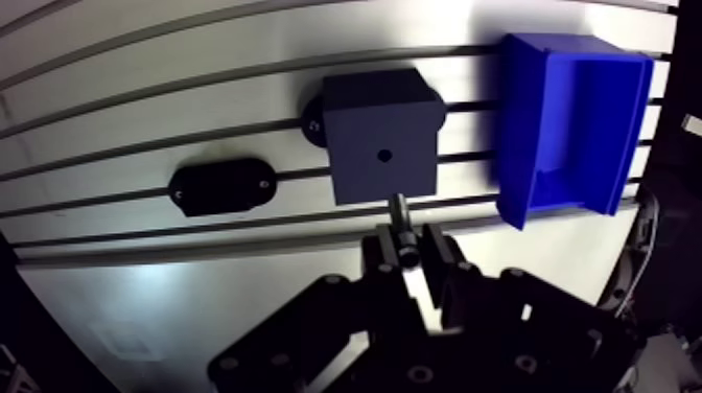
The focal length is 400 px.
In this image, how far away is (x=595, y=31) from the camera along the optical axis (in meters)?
0.274

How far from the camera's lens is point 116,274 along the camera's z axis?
0.410 metres

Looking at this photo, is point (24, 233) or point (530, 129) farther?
point (24, 233)

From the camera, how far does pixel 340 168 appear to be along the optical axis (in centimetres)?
27.1

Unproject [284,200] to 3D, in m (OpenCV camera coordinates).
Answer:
(-0.047, 0.000, 0.371)

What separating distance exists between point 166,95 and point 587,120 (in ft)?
1.227

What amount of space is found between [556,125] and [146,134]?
373mm

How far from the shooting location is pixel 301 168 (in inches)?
13.93

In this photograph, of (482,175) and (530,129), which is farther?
(482,175)

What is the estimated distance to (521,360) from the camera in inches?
3.16

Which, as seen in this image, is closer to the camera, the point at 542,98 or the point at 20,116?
the point at 542,98

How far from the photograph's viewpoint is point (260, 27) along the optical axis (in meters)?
0.277

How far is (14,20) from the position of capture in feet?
0.805

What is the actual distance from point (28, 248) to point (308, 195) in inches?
14.97

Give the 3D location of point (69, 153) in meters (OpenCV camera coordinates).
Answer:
(-0.262, -0.047, 0.329)

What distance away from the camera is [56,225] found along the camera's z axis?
1.254ft

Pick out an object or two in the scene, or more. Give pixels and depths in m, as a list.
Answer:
- bolt [399,209]: 0.190 m
- gray block [381,114]: 0.249 m

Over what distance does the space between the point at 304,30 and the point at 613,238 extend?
1.384 ft
